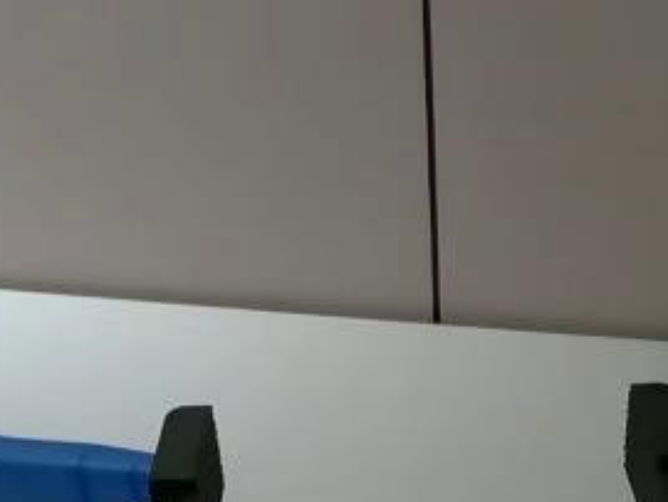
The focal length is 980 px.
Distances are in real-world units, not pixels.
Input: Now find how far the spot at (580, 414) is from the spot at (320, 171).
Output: Roughly 21 centimetres.
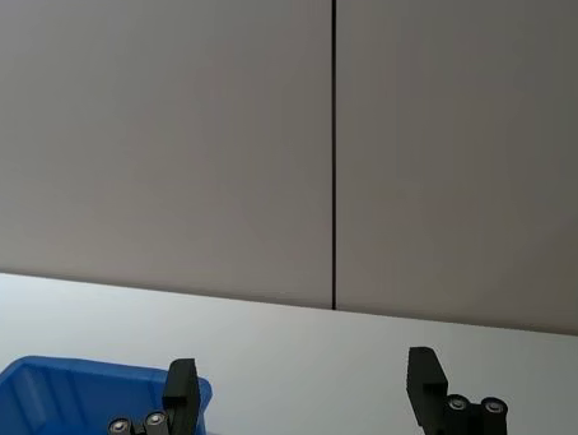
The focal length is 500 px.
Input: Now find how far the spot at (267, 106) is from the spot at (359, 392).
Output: Roughly 30 centimetres.
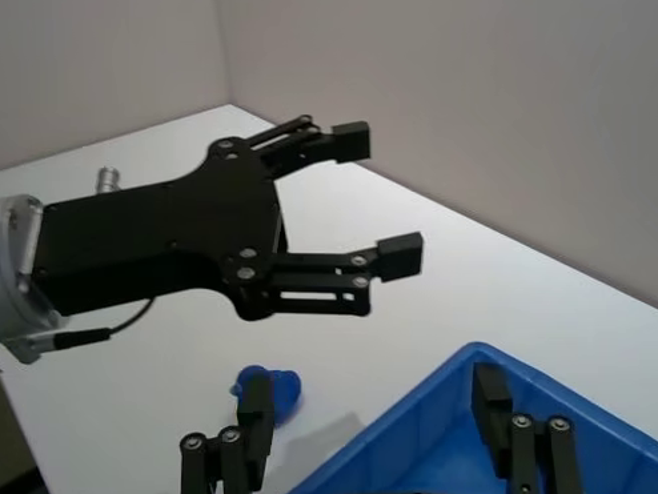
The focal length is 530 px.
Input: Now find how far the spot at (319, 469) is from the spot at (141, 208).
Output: Roughly 18 centimetres.
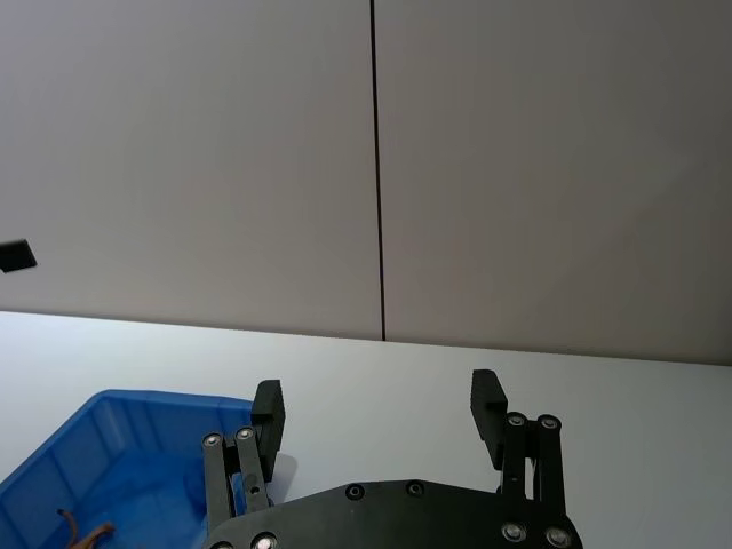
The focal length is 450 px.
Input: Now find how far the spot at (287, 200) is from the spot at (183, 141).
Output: Roughly 15 centimetres.
